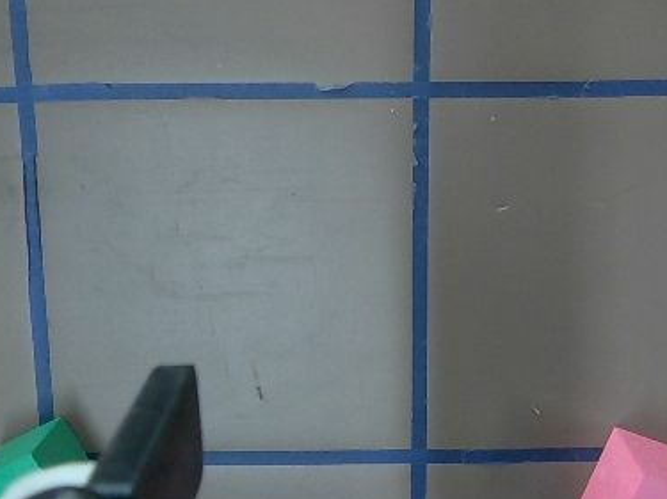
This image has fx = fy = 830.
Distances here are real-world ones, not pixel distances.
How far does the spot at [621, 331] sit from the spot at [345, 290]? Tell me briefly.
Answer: Just about 17.5 cm.
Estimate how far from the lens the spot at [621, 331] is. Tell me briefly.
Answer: 51.9 cm, roughly.
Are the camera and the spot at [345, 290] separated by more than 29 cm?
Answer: yes
